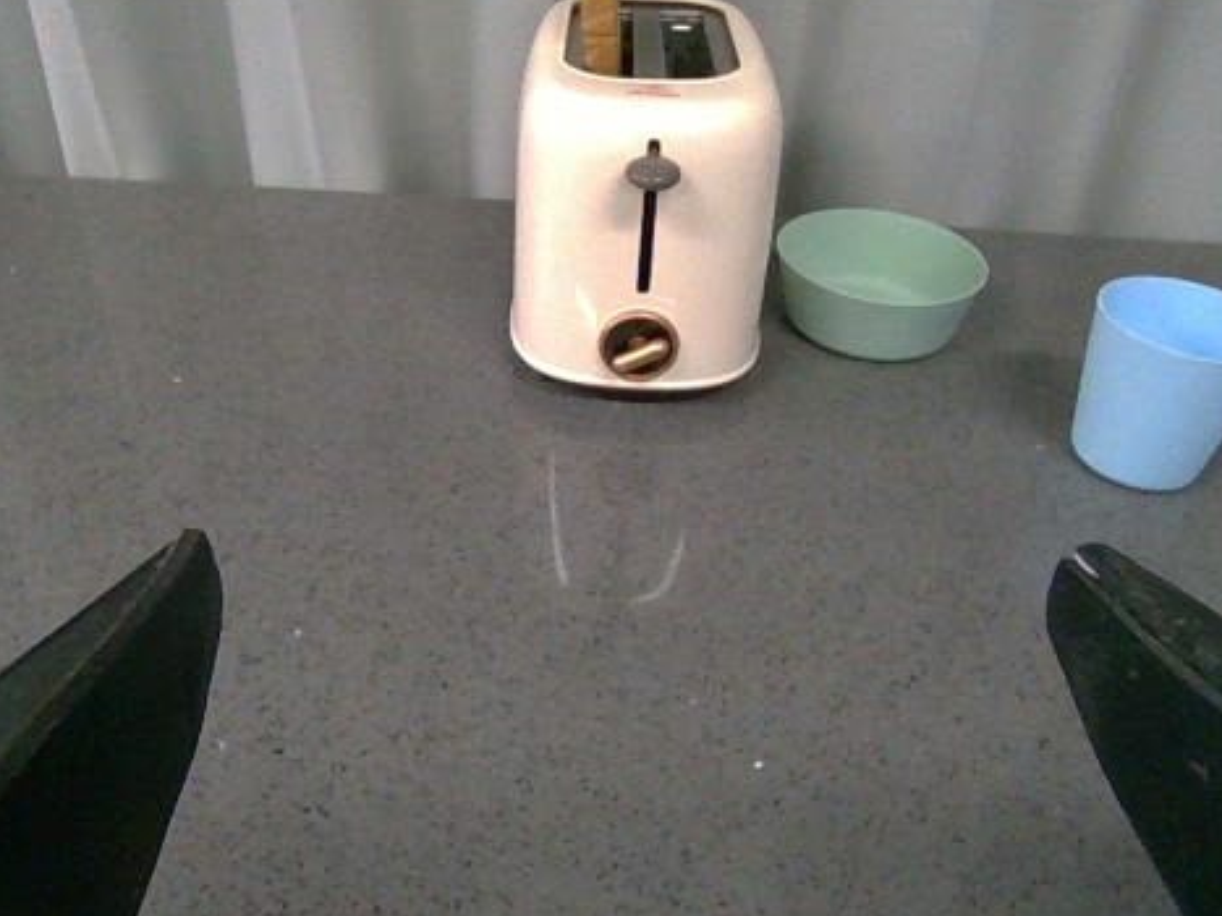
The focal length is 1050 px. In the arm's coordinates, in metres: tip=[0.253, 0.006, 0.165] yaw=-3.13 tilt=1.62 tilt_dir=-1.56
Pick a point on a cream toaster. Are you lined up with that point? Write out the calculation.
Cream toaster: pixel (642, 197)
Spot straight below the gripper: below the picture
Error right in the picture ≈ 0.046 m
Error up in the picture ≈ 0.379 m
Picture right, in the arm's axes = (cos(yaw), sin(yaw)) = (cos(-3.13), sin(-3.13)) = (-1.000, -0.012)
Picture up, in the arm's axes = (-sin(yaw), cos(yaw)) = (0.012, -1.000)
Move = error right × picture right + error up × picture up = 0.046 × (-1.000, -0.012) + 0.379 × (0.012, -1.000) = (-0.041, -0.380) m
Target = tip + move = (0.253, 0.006) + (-0.041, -0.380) = (0.212, -0.374) m
Distance to move = √((-0.041)² + (-0.380)²) = 0.382 m
Lined up (within 0.02 m)? 0.382 ≥ 0.02, so no
